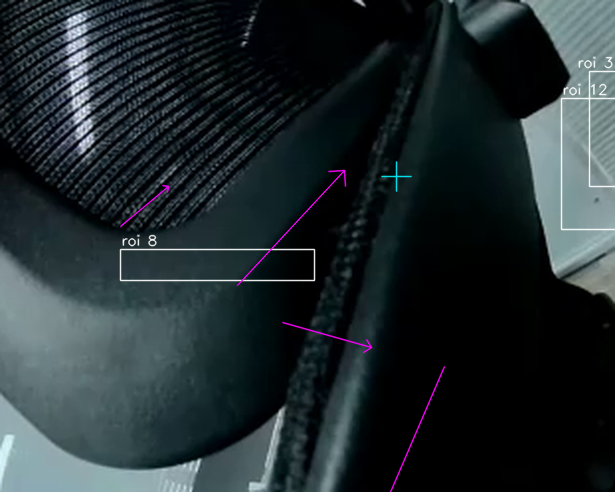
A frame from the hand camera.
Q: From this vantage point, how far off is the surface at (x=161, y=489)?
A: 84.8 cm
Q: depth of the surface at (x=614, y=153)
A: 63.0 cm
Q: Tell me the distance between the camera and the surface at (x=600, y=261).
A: 79.8 cm
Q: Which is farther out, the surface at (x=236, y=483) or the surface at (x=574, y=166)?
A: the surface at (x=236, y=483)
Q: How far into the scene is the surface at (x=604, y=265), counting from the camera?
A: 77.2 cm
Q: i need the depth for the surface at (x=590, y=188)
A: 71.5 cm
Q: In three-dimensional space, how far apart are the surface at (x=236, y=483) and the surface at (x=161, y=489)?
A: 29.6 cm
